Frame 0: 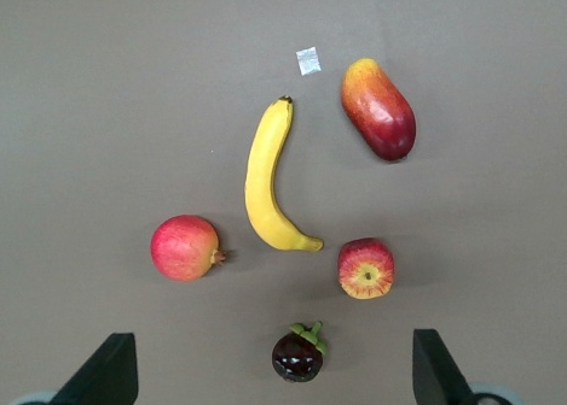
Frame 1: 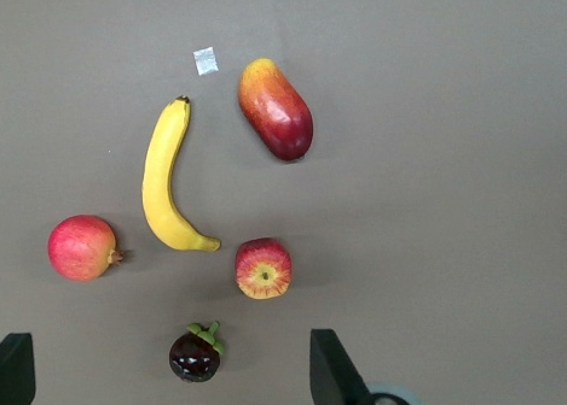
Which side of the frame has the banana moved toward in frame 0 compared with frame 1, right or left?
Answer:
right
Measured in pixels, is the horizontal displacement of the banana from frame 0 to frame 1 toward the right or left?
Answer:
left
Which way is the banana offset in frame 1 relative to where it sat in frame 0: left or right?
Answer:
left
